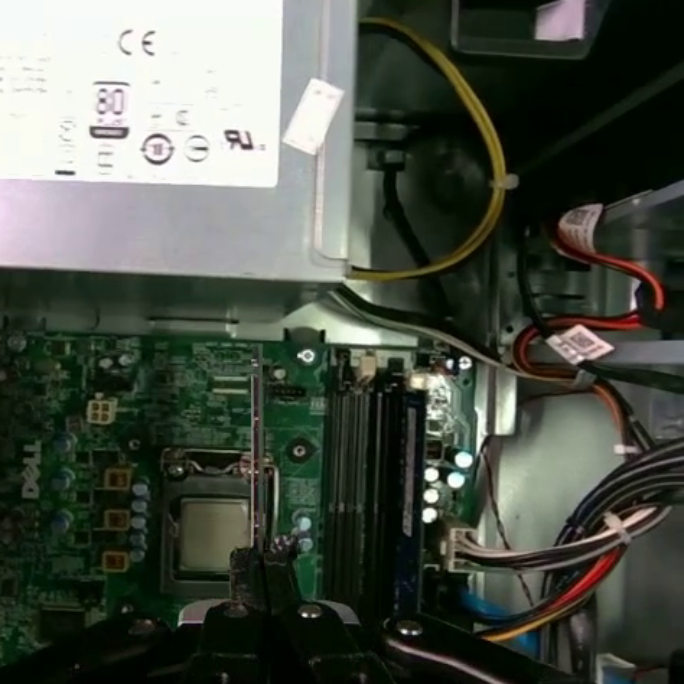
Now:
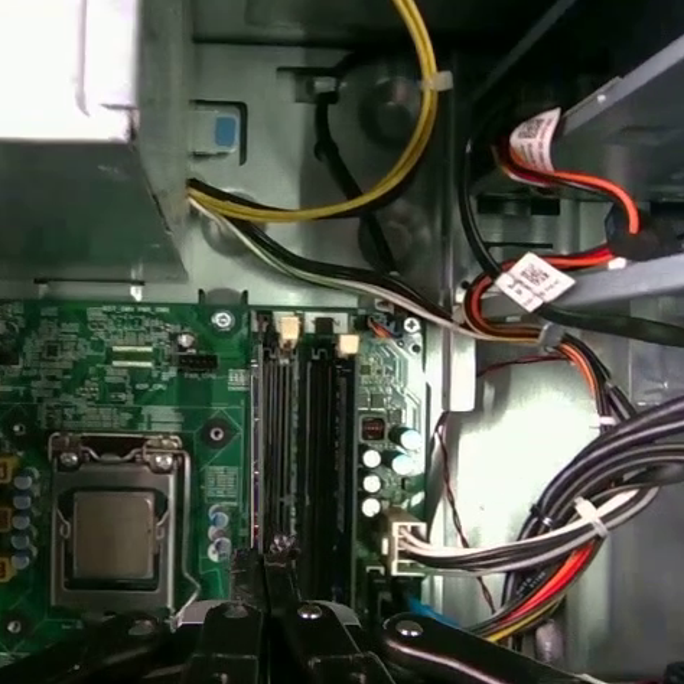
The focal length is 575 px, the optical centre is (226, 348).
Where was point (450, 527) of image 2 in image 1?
[494, 532]
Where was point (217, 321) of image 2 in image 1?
[302, 356]
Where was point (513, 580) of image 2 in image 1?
[551, 578]
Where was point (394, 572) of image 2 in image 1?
[451, 569]
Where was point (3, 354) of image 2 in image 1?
[120, 380]
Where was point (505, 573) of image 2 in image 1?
[544, 572]
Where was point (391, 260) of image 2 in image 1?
[447, 305]
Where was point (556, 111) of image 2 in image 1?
[599, 206]
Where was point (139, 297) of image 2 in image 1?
[234, 334]
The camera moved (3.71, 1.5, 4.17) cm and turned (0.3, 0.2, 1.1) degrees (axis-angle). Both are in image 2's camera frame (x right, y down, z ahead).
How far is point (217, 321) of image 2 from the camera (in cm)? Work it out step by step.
In image 1: (302, 356)
Lens distortion: small
Corrected for the turn = (302, 356) rotated by (-0.3, -0.2, -1.1) degrees = (300, 358)
Parallax in x = 300 − 217 = 83 px
Pixels from centre = 300 − 226 = 74 px
Depth = (focal length × move right − pixels from centre × move ahead) / parallax = (575 × 3.71 − 74 × 4.17) / 83 = (2133.25 − 308.58) / 83 = 1824.67 / 83 = 22.0 cm
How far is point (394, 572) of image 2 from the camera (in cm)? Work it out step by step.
In image 1: (451, 569)
Lens distortion: small
Corrected for the turn = (451, 569) rotated by (-0.3, -0.2, -1.1) degrees = (453, 568)
Parallax in x = 453 − 394 = 59 px
Pixels from centre = 453 − 226 = 227 px
Depth = (focal length × move right − pixels from centre × move ahead) / parallax = (575 × 3.71 − 227 × 4.17) / 59 = (2133.25 − 946.59) / 59 = 1186.66 / 59 = 20.1 cm
